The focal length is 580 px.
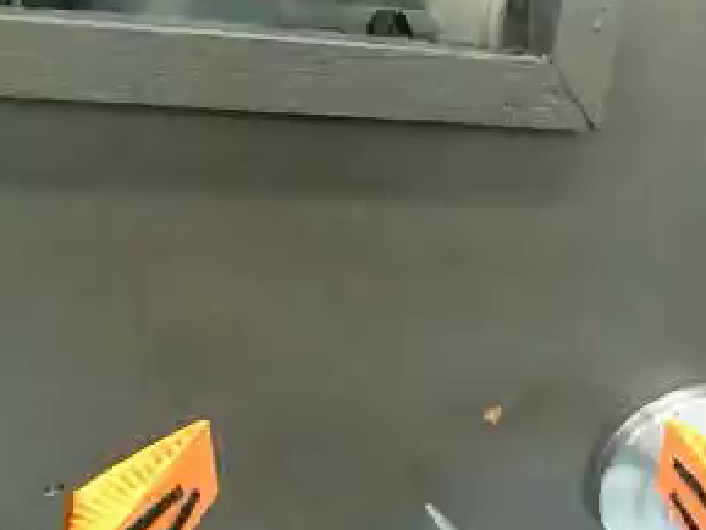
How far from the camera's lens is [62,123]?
0.21 metres

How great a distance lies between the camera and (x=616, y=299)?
229 mm

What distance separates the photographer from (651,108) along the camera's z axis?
20.8 centimetres

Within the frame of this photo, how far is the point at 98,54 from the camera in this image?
0.652ft

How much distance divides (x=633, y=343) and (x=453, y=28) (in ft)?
0.48

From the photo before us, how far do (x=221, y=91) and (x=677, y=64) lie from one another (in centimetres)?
16.0

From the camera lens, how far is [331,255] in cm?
22.4

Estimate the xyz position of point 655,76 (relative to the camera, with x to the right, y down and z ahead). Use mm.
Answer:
(110, -69, 204)

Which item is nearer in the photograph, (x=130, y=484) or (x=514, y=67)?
(x=130, y=484)

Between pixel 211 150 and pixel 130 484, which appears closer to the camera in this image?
pixel 130 484

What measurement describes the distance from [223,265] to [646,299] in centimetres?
17.0

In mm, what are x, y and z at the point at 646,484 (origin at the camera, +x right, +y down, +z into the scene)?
(134, 101, 247)

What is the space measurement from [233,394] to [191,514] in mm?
67

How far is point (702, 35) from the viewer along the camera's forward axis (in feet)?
0.65

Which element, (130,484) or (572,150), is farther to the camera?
(572,150)

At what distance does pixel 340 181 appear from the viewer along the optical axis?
0.22m

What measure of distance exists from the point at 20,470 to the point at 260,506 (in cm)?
9.6

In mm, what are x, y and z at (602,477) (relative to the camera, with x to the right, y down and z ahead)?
(114, 97, 248)

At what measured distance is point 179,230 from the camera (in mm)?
222

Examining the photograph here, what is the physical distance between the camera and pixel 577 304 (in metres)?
0.23

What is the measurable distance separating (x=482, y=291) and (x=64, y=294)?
0.16 metres
